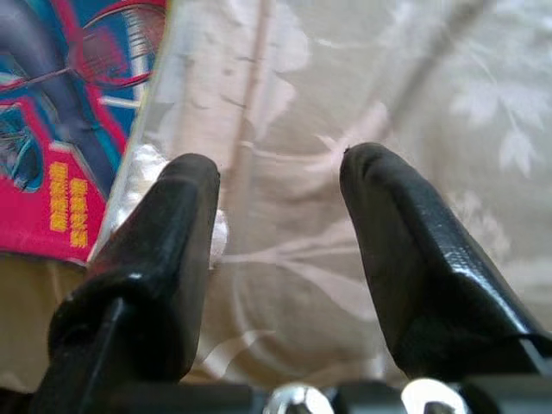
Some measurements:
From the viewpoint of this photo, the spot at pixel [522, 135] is 8 in away.
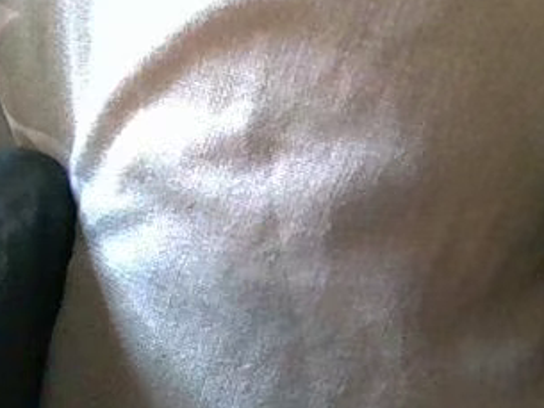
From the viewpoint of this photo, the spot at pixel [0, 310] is 3 in away.
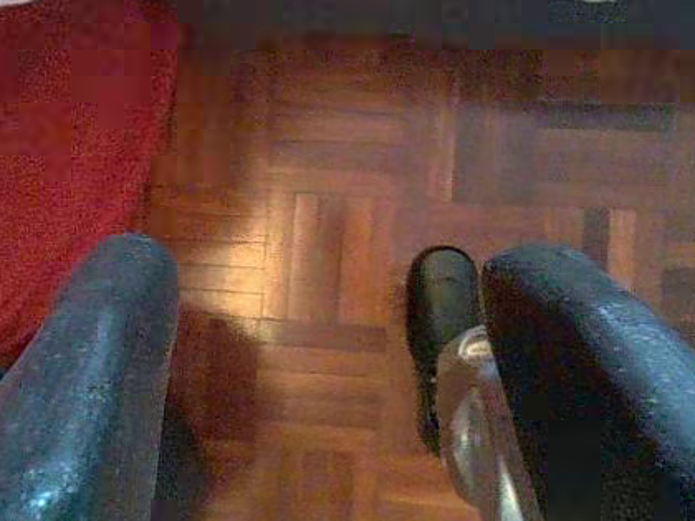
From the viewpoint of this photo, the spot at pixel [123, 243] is 4 in away.
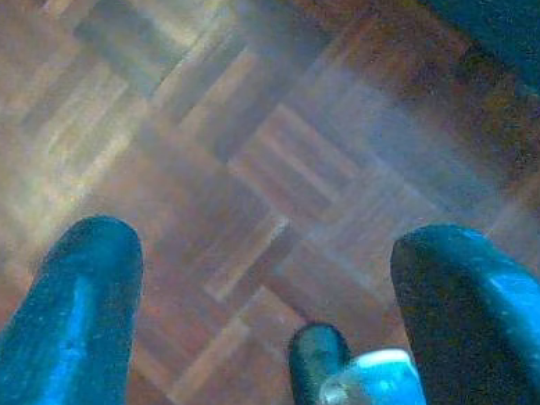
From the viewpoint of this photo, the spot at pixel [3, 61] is 26 in away.
